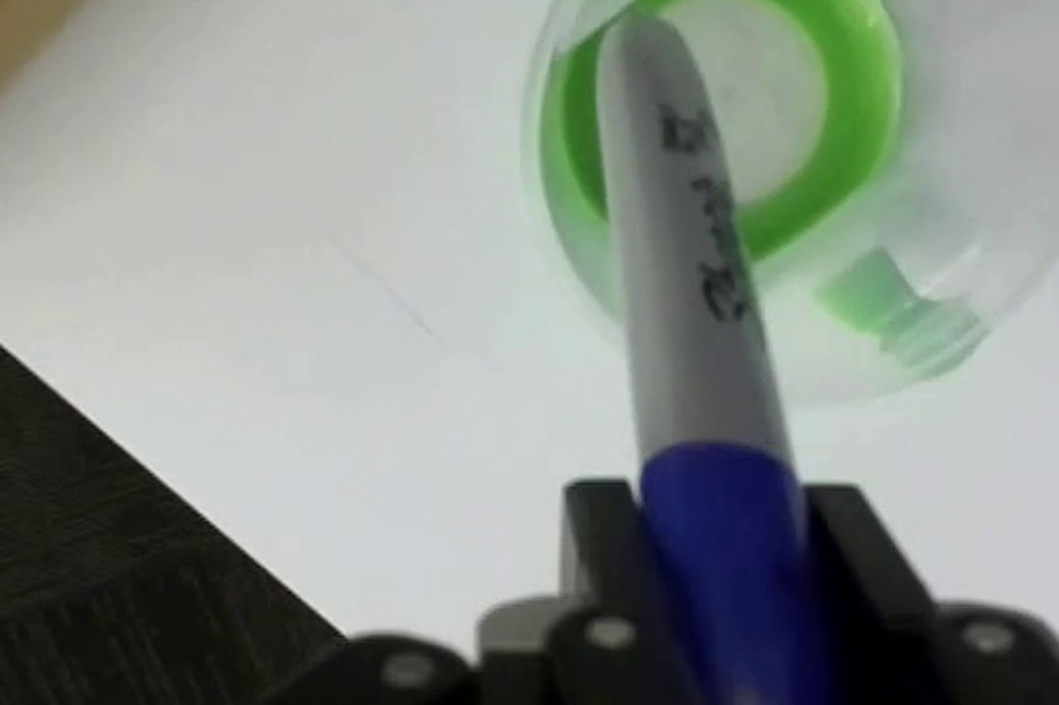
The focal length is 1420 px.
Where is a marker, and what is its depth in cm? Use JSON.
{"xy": [717, 483], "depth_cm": 15.8}
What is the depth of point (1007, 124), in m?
0.29
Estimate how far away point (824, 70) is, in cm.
29.0
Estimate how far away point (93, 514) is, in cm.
96.2
